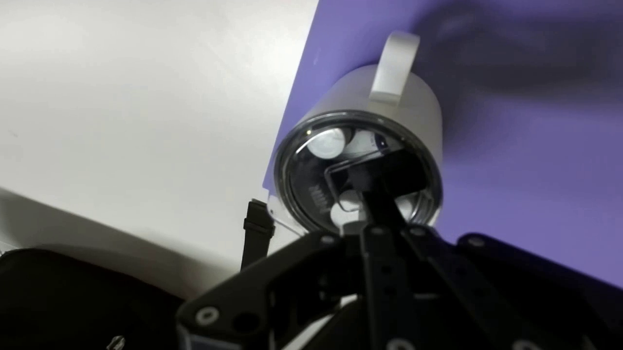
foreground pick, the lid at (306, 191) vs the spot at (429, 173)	spot at (429, 173)
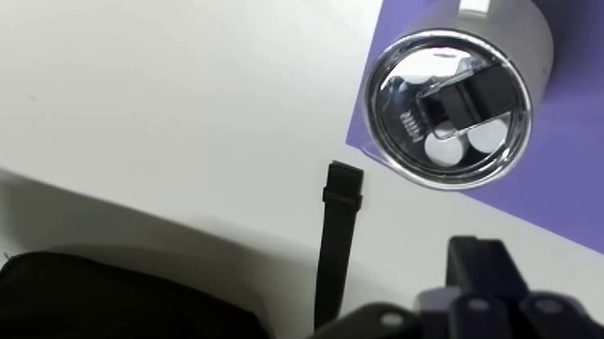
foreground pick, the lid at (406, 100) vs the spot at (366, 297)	lid at (406, 100)
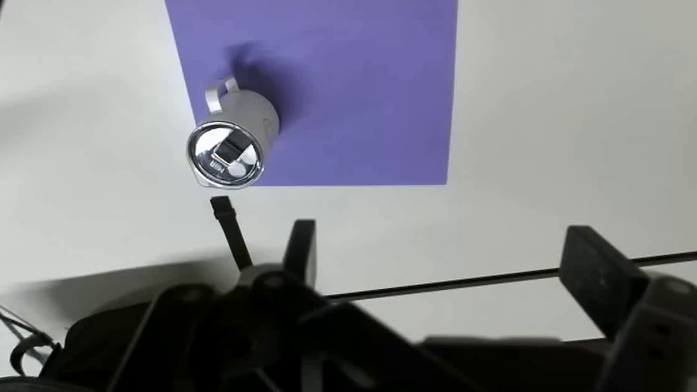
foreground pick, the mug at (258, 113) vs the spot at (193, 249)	mug at (258, 113)
